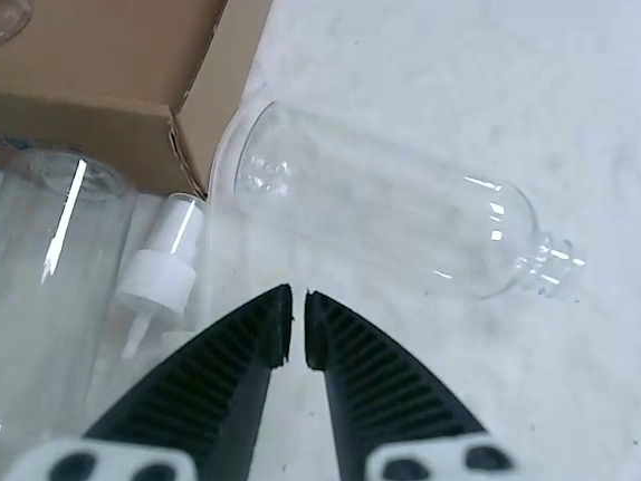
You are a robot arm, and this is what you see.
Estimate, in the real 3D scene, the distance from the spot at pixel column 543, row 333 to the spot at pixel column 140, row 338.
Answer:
0.138 m
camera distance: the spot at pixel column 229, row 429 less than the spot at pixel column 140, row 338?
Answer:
yes
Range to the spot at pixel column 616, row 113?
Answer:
0.216 m
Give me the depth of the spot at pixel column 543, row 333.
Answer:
0.174 m
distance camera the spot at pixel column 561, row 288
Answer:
0.181 m
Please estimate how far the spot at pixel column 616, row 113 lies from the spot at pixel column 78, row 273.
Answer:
0.227 m
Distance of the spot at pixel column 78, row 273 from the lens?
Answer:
0.181 m
